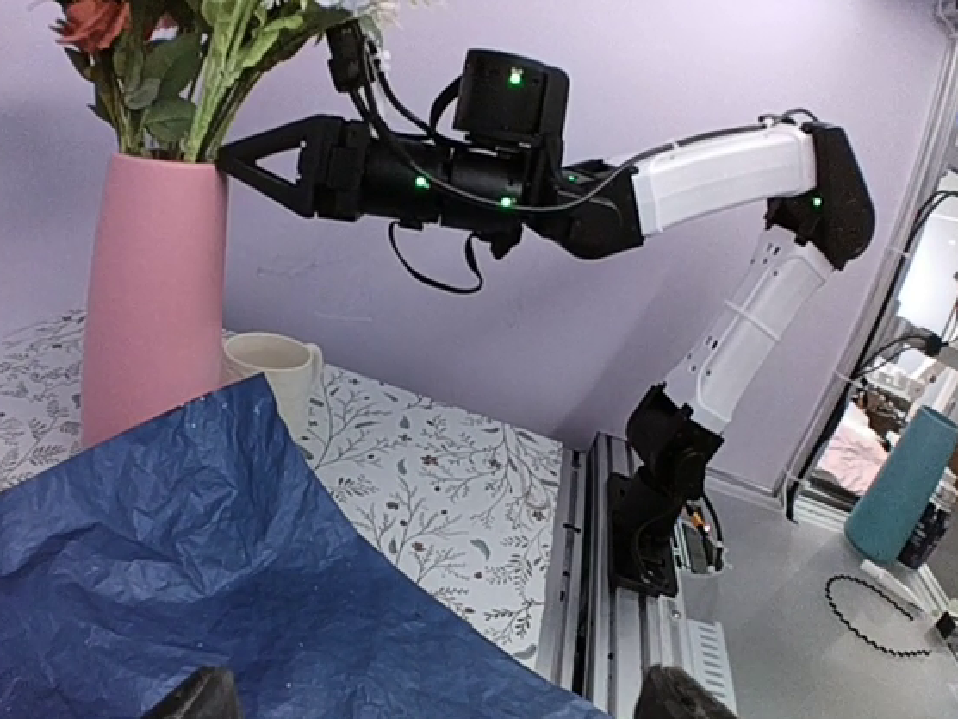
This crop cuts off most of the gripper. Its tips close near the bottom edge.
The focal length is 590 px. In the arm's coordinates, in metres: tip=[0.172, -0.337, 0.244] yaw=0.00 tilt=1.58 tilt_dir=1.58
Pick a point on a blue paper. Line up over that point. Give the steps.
Blue paper: at (185, 549)
Spot straight below the gripper: below the image
Gap right in the image ≈ -0.135 m
Gap up in the image ≈ 0.241 m
Image right, in the arm's axes = (cos(yaw), sin(yaw)) = (cos(0.00), sin(0.00)) = (1.000, 0.000)
Image up, in the arm's axes = (-sin(yaw), cos(yaw)) = (0.000, 1.000)
Move = gap right × image right + gap up × image up = -0.135 × (1.000, 0.000) + 0.241 × (0.000, 1.000) = (-0.135, 0.241) m
New position = tip + move = (0.172, -0.337) + (-0.135, 0.241) = (0.037, -0.096) m
Length of the move = √((-0.135)² + 0.241²) = 0.276 m
Already lined up (within 0.02 m)? 0.276 ≥ 0.02, so no
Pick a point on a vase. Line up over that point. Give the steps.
Vase: at (157, 269)
Spot straight below the gripper: below the image
Gap right in the image ≈ -0.187 m
Gap up in the image ≈ 0.295 m
Image right, in the arm's axes = (cos(yaw), sin(yaw)) = (cos(0.00), sin(0.00)) = (1.000, 0.000)
Image up, in the arm's axes = (-sin(yaw), cos(yaw)) = (0.000, 1.000)
Move = gap right × image right + gap up × image up = -0.187 × (1.000, 0.000) + 0.295 × (0.000, 1.000) = (-0.187, 0.295) m
New position = tip + move = (0.172, -0.337) + (-0.187, 0.295) = (-0.015, -0.042) m
Length of the move = √((-0.187)² + 0.295²) = 0.349 m
Already lined up (within 0.02 m)? 0.349 ≥ 0.02, so no
